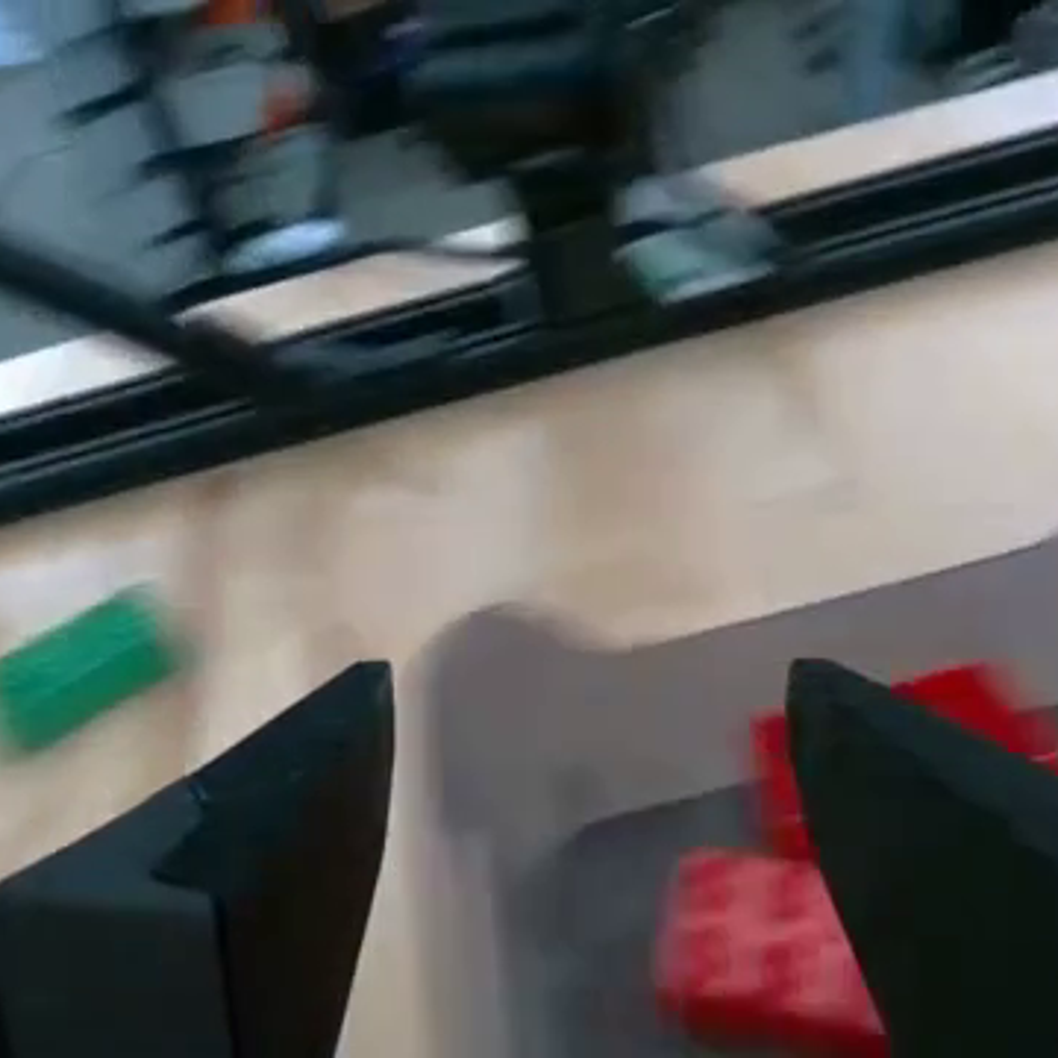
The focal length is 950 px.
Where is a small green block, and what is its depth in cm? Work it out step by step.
Pixel: (101, 659)
Endpoints: (50, 630), (96, 712)
Size in the image = √((96 − 50)² + (712 − 630)²) = 94 px
True size ≈ 3.3 cm
Distance = focal length × true size ÷ size in the image = 950 × 3.3 ÷ 94 = 33.4 cm
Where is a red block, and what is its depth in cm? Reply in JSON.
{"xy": [756, 959], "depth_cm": 19.1}
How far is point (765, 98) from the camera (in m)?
2.770
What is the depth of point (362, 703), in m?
0.091
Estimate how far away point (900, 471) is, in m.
0.326
